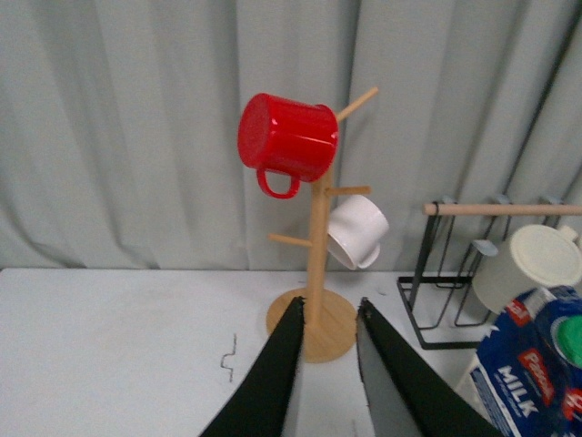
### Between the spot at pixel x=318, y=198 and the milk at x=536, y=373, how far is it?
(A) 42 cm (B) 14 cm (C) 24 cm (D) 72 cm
C

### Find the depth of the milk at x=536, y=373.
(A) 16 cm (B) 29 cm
B

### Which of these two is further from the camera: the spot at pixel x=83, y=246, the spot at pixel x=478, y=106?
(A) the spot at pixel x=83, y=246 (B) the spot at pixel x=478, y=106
A

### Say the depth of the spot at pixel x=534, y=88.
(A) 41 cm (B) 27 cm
A

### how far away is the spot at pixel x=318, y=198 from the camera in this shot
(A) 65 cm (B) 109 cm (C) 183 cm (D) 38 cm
D

